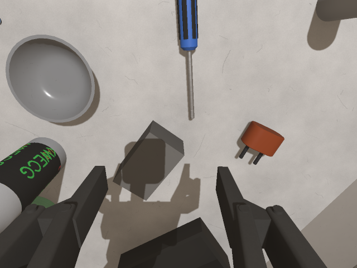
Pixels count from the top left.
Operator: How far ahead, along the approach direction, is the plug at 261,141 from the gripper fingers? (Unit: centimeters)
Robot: 10 cm along the approach axis.
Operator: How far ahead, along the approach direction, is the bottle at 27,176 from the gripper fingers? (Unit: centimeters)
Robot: 5 cm along the approach axis.
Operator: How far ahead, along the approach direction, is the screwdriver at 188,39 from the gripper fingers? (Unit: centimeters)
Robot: 11 cm along the approach axis.
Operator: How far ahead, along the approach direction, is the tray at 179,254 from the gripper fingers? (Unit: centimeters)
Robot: 11 cm along the approach axis.
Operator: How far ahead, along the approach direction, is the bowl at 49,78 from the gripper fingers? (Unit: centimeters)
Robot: 12 cm along the approach axis.
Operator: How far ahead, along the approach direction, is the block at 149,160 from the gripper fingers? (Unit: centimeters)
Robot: 8 cm along the approach axis.
